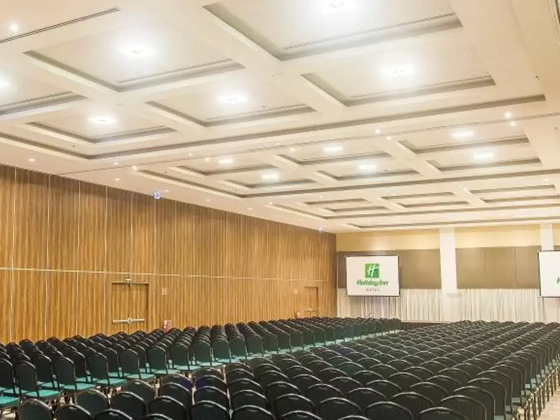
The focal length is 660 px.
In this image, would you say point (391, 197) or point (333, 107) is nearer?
point (333, 107)

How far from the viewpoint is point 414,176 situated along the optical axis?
59.9 feet

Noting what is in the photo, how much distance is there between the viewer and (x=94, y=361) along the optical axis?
10.1 meters

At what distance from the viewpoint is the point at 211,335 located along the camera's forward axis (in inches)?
576

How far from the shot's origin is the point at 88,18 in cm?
700

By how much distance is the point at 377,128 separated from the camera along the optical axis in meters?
12.4

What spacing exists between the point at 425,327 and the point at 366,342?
10.4 meters

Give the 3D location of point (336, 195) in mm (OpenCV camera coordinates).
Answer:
(1551, -422, 20787)

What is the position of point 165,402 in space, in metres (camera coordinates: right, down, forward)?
(-1.10, 1.80, 6.07)

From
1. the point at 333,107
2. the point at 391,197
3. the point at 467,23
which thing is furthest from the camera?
the point at 391,197

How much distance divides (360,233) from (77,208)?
56.7 ft

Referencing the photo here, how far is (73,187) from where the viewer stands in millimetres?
16653

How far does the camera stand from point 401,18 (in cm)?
819

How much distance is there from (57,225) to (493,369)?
11.2 metres

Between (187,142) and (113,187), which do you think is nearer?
(187,142)

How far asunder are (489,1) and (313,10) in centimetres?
181

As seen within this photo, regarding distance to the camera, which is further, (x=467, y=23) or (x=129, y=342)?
(x=129, y=342)

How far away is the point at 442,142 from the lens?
14324 mm

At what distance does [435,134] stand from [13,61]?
27.1 ft

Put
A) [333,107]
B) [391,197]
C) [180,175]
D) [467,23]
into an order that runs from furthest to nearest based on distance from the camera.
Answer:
1. [391,197]
2. [180,175]
3. [333,107]
4. [467,23]

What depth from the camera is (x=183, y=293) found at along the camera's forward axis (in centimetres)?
2097

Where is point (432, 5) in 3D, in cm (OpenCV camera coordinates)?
(162, -229, 787)

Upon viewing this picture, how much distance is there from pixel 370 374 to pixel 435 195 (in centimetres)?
1322
